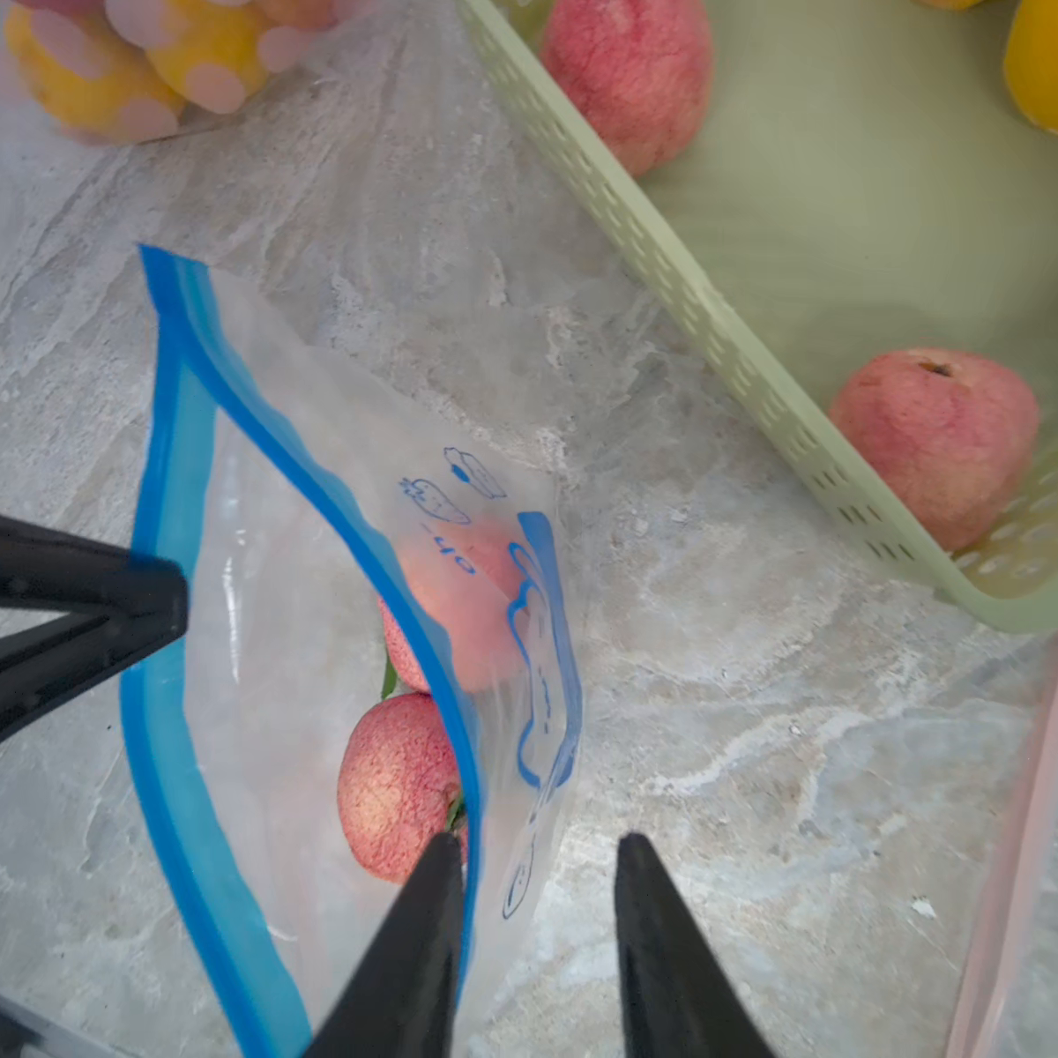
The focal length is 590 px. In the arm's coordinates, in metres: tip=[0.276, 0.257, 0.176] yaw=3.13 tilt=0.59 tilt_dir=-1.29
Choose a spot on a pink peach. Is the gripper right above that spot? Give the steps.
Pink peach: at (624, 53)
Where the gripper would land: (620, 695)
Gap right in the picture ≈ 0.008 m
Gap up in the picture ≈ 0.220 m
Picture right, in the arm's axes = (cos(yaw), sin(yaw)) = (cos(3.13), sin(3.13)) = (-1.000, 0.012)
Picture up, in the arm's axes = (-sin(yaw), cos(yaw)) = (-0.012, -1.000)
Move = gap right × picture right + gap up × picture up = 0.008 × (-1.000, 0.012) + 0.220 × (-0.012, -1.000) = (-0.011, -0.220) m
New position = tip + move = (0.276, 0.257) + (-0.011, -0.220) = (0.265, 0.037) m
Distance to move = √((-0.011)² + (-0.220)²) = 0.220 m
Lined up (within 0.02 m)? 0.220 ≥ 0.02, so no
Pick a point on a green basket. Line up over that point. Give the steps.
Green basket: at (866, 218)
Where the gripper would land: (620, 695)
Gap right in the picture ≈ 0.106 m
Gap up in the picture ≈ 0.188 m
Picture right, in the arm's axes = (cos(yaw), sin(yaw)) = (cos(3.13), sin(3.13)) = (-1.000, 0.012)
Picture up, in the arm's axes = (-sin(yaw), cos(yaw)) = (-0.012, -1.000)
Move = gap right × picture right + gap up × picture up = 0.106 × (-1.000, 0.012) + 0.188 × (-0.012, -1.000) = (-0.108, -0.187) m
New position = tip + move = (0.276, 0.257) + (-0.108, -0.187) = (0.168, 0.070) m
Distance to move = √((-0.108)² + (-0.187)²) = 0.216 m
Lined up already (within 0.02 m)? 0.216 ≥ 0.02, so no
